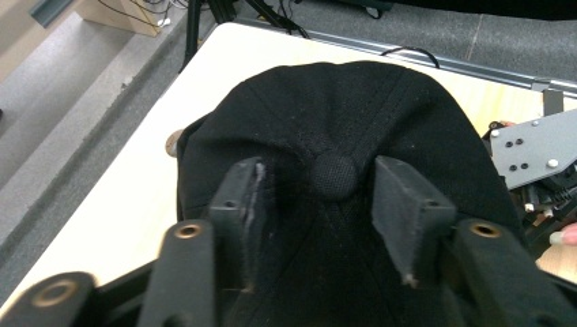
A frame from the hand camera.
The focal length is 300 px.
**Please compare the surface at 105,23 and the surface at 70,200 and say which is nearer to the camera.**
surface at 70,200

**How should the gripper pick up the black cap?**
Pinch the fabric gently near the button on top and lift it slowly.

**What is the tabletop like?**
It is a light, pale wood-coloured surface.

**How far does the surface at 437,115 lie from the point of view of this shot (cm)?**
11.8

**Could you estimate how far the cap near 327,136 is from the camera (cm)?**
10.6

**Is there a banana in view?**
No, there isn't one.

